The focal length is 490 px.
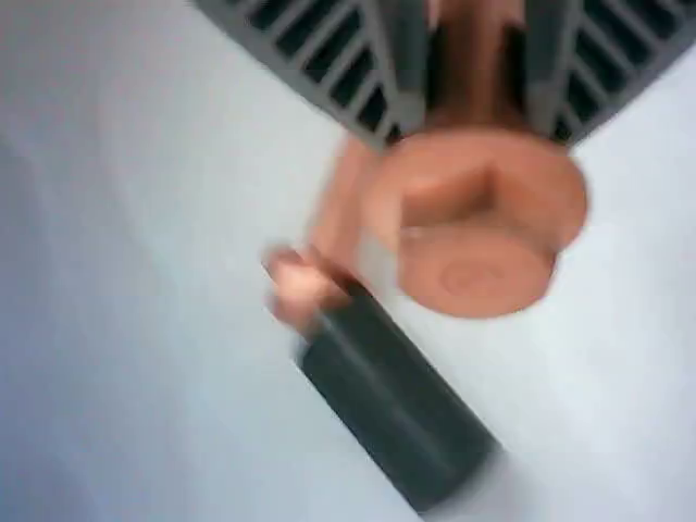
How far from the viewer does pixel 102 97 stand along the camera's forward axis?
0.192 meters

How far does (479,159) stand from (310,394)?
0.618 feet

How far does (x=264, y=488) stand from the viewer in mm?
263

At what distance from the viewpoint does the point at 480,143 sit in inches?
2.80

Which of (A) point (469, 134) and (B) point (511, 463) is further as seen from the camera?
(B) point (511, 463)

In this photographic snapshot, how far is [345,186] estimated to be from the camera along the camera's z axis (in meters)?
0.192

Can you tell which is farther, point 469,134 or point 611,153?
point 611,153

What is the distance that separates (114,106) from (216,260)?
0.239 ft

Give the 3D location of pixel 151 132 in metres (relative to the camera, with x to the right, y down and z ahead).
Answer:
(-0.078, -0.051, 0.196)

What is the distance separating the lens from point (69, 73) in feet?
0.622

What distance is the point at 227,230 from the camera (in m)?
0.210

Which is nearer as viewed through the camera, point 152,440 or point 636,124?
point 636,124

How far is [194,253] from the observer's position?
216 mm

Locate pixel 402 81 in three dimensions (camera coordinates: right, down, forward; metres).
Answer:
(0.008, -0.026, 0.072)

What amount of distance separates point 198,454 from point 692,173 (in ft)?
0.845

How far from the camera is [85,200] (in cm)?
21.0

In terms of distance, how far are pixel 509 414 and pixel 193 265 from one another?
0.162m
